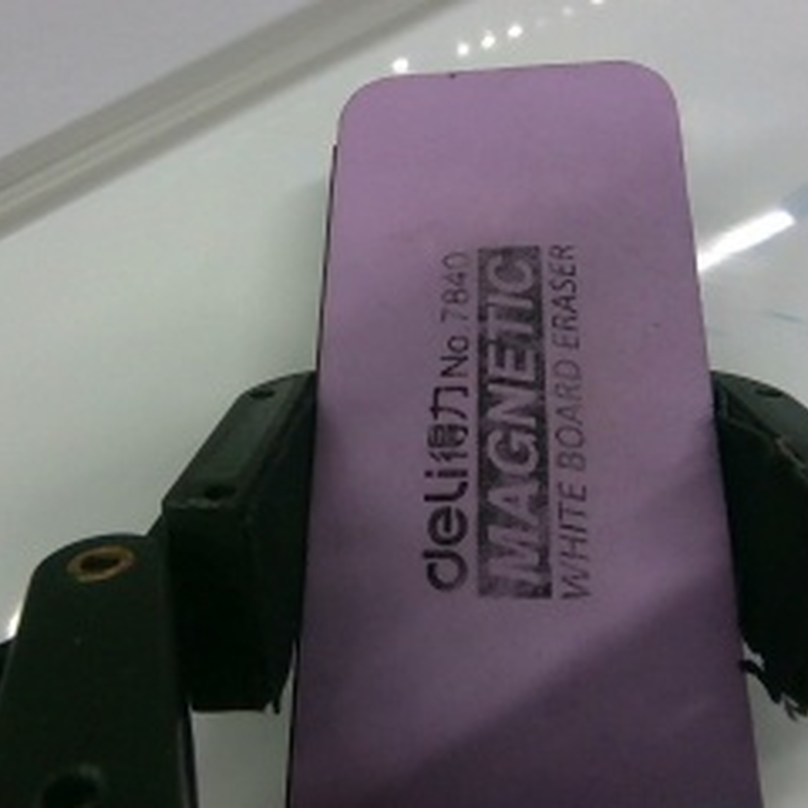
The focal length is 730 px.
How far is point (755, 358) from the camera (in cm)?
12.1
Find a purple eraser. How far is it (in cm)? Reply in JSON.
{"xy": [520, 641], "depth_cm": 7.6}
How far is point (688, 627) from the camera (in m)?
0.08
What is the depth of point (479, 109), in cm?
9.8
